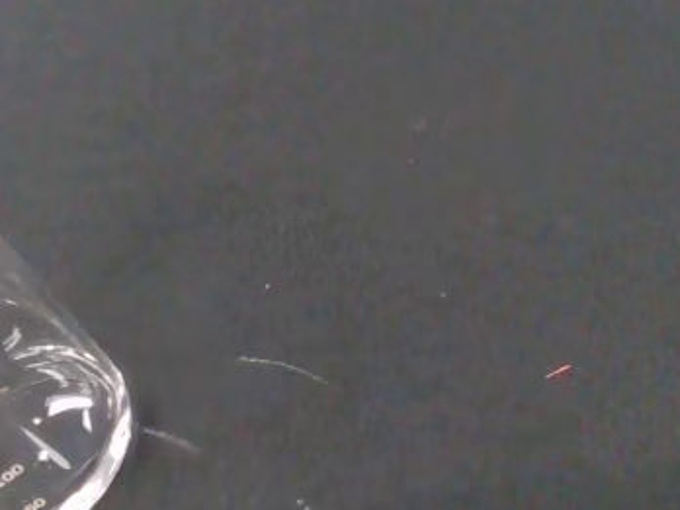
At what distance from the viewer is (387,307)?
0.347 meters

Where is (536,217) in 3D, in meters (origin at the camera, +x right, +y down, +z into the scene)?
(0.057, -0.011, 0.349)

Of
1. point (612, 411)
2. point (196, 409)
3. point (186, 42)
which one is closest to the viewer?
point (612, 411)

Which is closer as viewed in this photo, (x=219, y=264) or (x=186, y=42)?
(x=219, y=264)

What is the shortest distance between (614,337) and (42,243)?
0.629ft

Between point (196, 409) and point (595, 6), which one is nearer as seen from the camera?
point (196, 409)

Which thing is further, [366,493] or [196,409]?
[196,409]

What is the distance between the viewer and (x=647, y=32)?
0.377m

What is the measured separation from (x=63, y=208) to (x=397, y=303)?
0.130m

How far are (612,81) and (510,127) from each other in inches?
1.36

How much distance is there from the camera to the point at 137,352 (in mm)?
364

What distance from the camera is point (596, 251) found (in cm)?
33.7

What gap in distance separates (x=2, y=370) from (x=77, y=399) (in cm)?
3.4

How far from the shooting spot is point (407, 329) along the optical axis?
341 millimetres

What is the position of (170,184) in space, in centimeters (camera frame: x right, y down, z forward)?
(-5.7, -2.4, 39.8)

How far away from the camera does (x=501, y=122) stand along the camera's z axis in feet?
1.223

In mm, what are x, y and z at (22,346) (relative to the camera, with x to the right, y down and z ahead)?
(-79, 23, 300)

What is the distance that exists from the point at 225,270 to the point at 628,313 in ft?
0.403

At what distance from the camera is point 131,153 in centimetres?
41.2

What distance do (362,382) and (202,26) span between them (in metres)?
0.168

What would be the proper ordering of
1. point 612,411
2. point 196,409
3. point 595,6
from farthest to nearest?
point 595,6 > point 196,409 > point 612,411

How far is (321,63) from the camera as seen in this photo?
41.0 cm

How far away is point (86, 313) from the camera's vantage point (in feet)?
1.240
